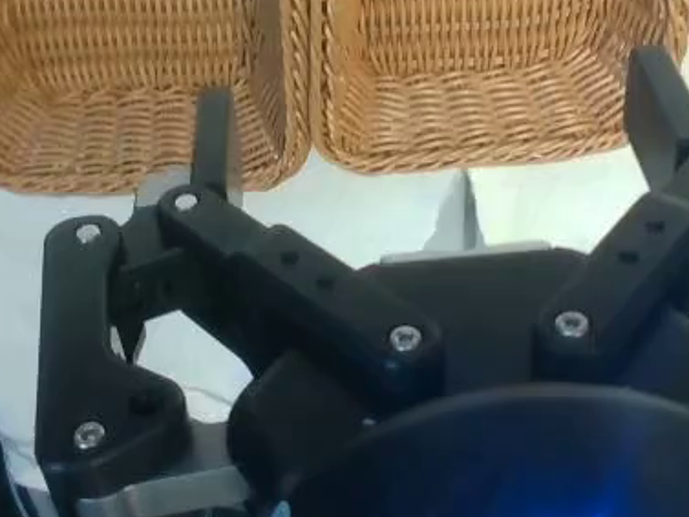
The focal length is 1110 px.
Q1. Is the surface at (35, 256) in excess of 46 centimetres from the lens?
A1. yep

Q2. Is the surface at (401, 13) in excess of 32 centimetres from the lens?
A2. yep

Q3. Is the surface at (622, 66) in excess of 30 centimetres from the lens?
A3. yep

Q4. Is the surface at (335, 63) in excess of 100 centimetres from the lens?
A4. nope

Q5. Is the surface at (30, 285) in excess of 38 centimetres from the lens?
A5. yep

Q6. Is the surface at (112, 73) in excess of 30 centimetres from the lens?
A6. yep

